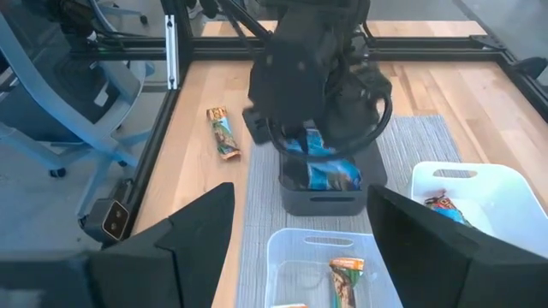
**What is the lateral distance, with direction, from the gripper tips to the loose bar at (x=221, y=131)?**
Left: 10.6 cm

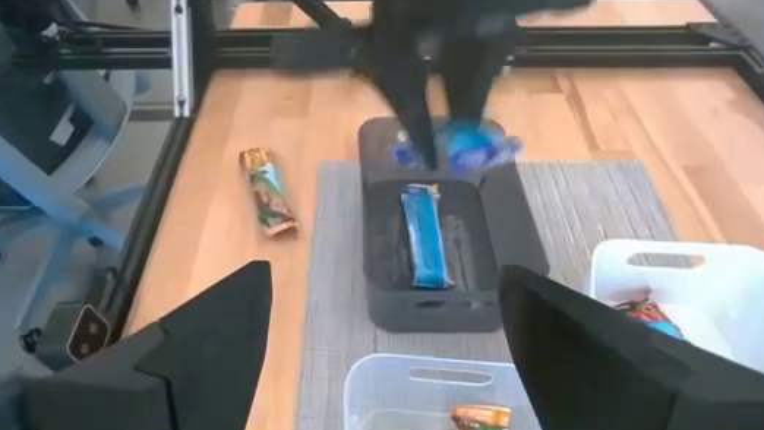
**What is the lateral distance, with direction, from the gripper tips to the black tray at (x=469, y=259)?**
Right: 11.2 cm

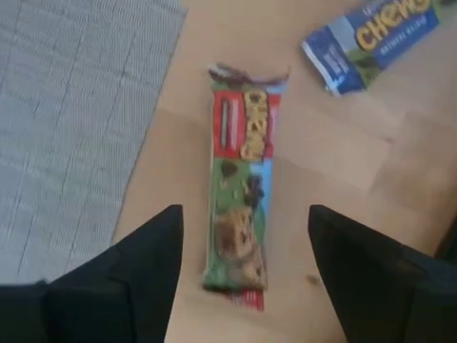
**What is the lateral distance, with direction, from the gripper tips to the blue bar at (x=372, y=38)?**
Right: 6.0 cm

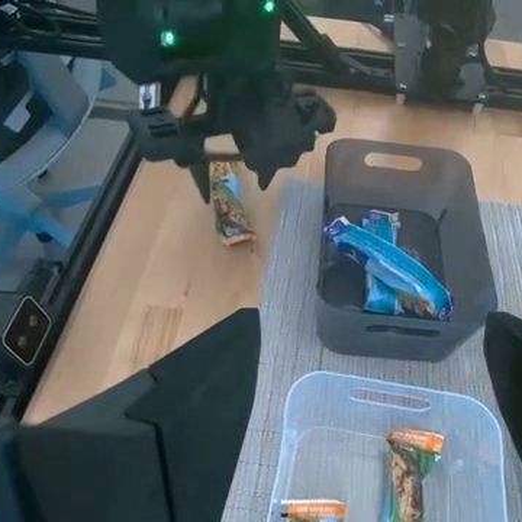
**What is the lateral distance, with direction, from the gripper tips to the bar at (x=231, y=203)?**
Left: 11.0 cm

